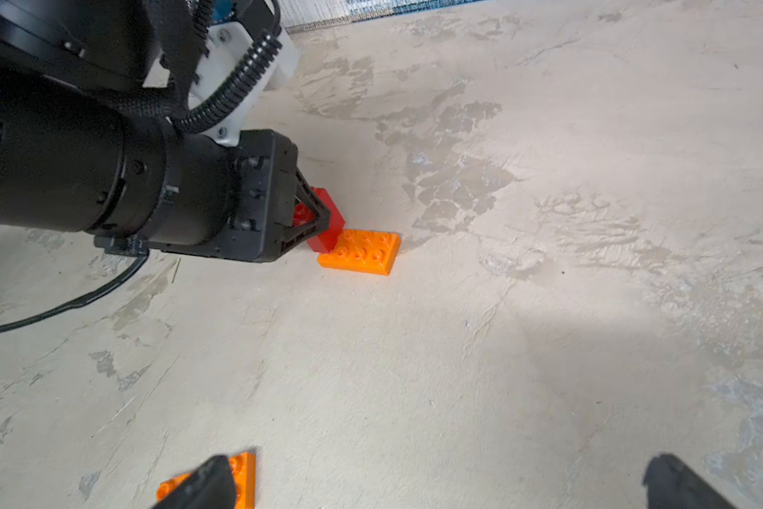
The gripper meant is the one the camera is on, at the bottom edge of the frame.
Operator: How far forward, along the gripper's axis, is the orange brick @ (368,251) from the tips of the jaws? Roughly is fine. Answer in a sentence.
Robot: Along where the gripper points, the separation between its tips and the orange brick @ (368,251) is 24 cm.
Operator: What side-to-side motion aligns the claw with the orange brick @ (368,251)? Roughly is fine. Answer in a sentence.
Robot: The lateral move that lines the hand up with the orange brick @ (368,251) is 6 cm to the left.
